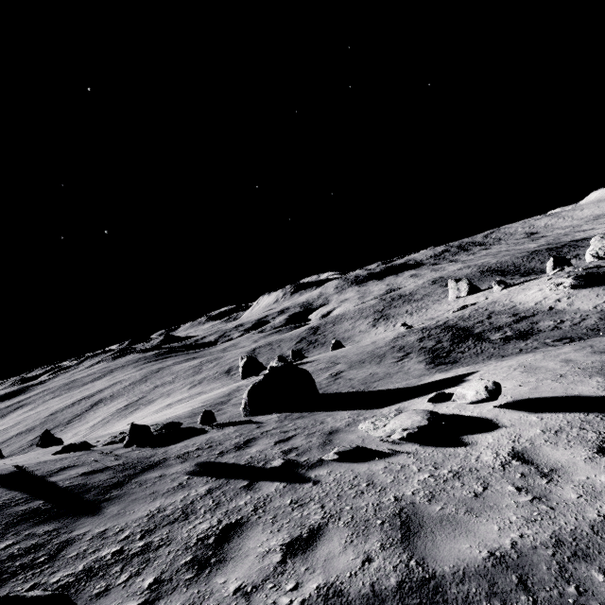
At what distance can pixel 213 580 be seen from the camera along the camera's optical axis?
291 centimetres

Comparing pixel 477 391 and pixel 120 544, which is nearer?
pixel 120 544

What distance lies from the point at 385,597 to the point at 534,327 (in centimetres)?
2298

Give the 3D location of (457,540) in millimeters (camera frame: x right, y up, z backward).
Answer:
(1503, -2312, -2941)

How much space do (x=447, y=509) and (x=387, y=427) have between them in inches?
123

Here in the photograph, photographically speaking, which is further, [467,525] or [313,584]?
[467,525]

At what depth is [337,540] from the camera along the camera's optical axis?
10.6ft

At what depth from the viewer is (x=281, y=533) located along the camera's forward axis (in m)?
3.51

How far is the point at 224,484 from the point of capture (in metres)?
5.22

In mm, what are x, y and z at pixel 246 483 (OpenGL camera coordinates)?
(-953, -3067, -5125)

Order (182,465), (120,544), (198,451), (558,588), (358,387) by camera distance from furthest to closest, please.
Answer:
(358,387)
(198,451)
(182,465)
(120,544)
(558,588)

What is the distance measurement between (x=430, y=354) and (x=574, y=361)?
1024 cm

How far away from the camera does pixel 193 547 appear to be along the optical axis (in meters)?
3.50

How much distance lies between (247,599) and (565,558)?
9.02 feet

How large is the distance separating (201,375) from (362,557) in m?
73.1

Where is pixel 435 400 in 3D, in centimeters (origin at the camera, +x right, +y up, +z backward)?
(353, -260, -803)

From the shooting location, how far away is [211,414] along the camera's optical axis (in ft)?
36.4

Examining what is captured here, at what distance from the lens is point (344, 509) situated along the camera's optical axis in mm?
3809

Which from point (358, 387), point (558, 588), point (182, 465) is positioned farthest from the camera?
point (358, 387)

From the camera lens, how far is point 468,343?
19.3m

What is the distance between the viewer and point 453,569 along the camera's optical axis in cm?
261

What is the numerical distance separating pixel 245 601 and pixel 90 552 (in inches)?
97.0

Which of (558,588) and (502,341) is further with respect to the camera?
(502,341)
